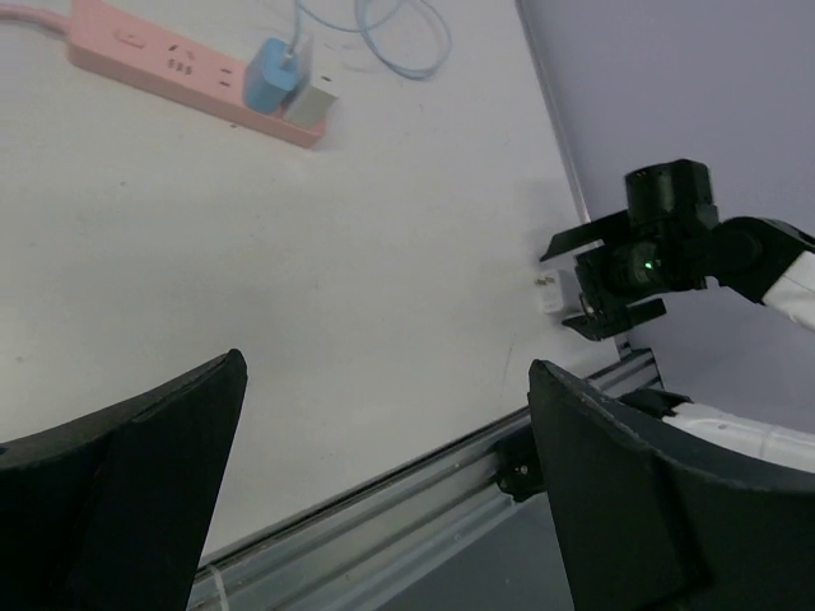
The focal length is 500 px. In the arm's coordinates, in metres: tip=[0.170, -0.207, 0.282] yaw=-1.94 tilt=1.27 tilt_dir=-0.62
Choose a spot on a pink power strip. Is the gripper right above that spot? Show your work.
Pink power strip: pixel (117, 45)
Going straight down, the gripper lands at: (160, 419)
Offset right in the image: about -0.078 m
Offset up in the image: about 0.263 m
Image right, in the arm's axes = (cos(yaw), sin(yaw)) = (cos(-1.94), sin(-1.94)) = (-0.361, -0.933)
Image up, in the arm's axes = (-sin(yaw), cos(yaw)) = (0.933, -0.361)
Move = offset right * image right + offset up * image up = -0.078 * (-0.361, -0.933) + 0.263 * (0.933, -0.361) = (0.274, -0.022) m
Goal = tip + move = (0.170, -0.207) + (0.274, -0.022) = (0.444, -0.229) m
Distance to move = sqrt(0.274^2 + (-0.022)^2) = 0.275 m
Lined up (within 0.02 m)? 0.275 >= 0.02, so no
